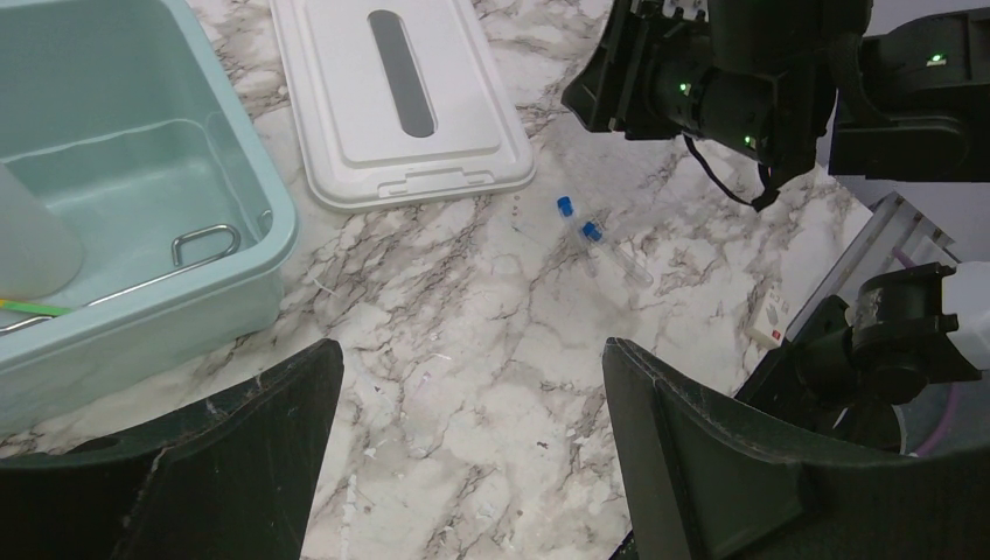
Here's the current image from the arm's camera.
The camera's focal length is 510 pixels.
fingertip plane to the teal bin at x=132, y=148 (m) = 0.248
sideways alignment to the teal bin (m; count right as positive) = -0.272
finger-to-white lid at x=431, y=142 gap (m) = 0.363
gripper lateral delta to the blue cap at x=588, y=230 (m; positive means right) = +0.096
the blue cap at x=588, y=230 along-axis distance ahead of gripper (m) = 0.273
